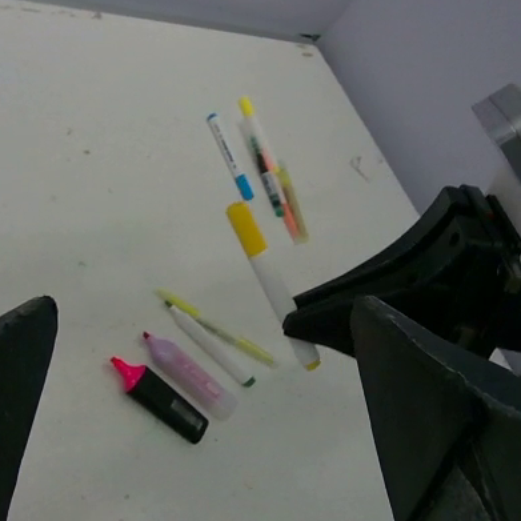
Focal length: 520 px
State whether the lilac pen appears left or right of the gripper.

left

How much more must the gripper move forward for its fingers to be level with the lilac pen? Roughly is fine.

0.13 m

